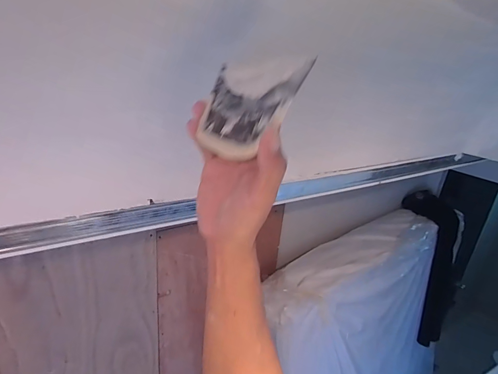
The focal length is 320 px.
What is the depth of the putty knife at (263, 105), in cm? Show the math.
Edges: (281, 57), (222, 159)
Real size across the line of sight ~ 11.3 cm
Apparent size = sqrt((281 - 222)**2 + (159 - 57)**2) = 118 px
Depth = focal length * real size / apparent size = 320 * 11.3 / 118 = 30.6 cm
